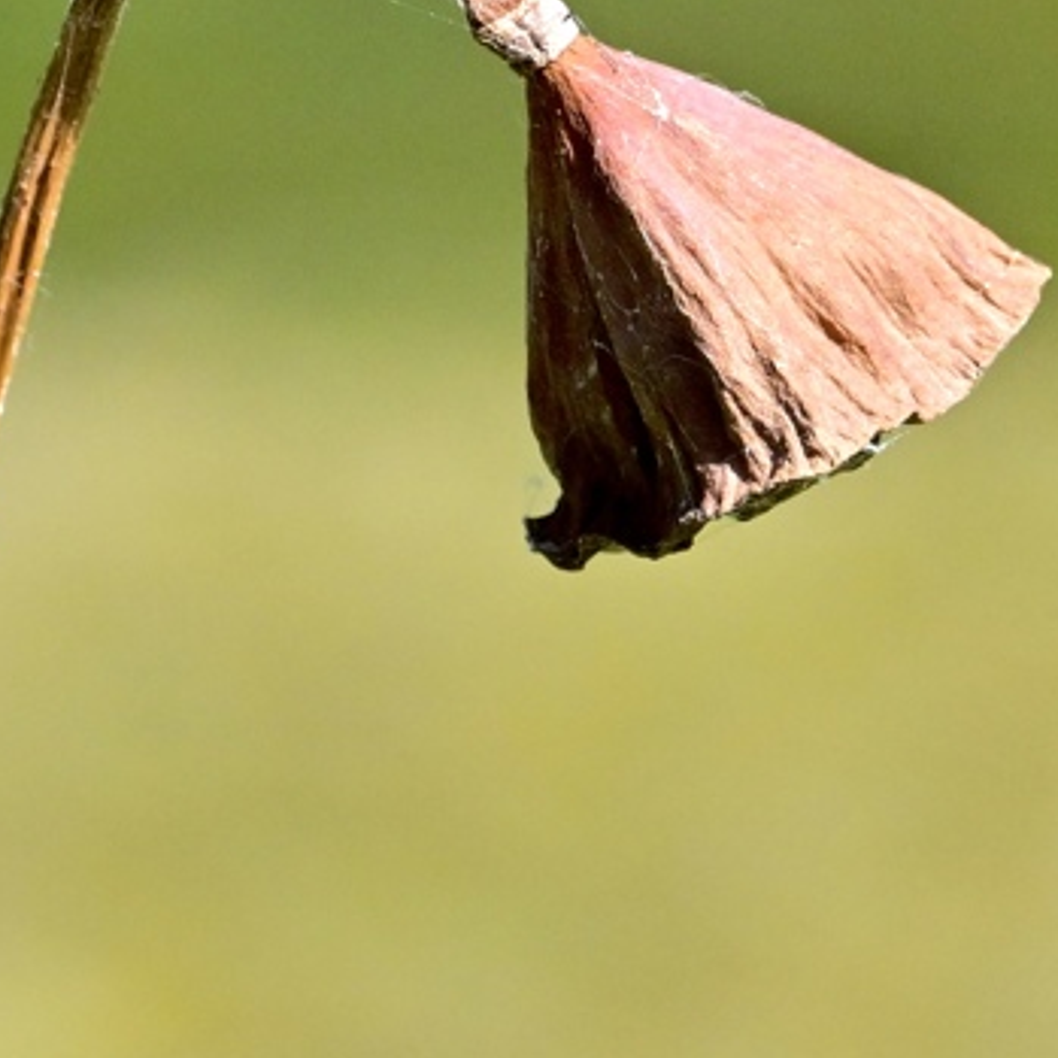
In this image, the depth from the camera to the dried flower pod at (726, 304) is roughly 9.6 inches.
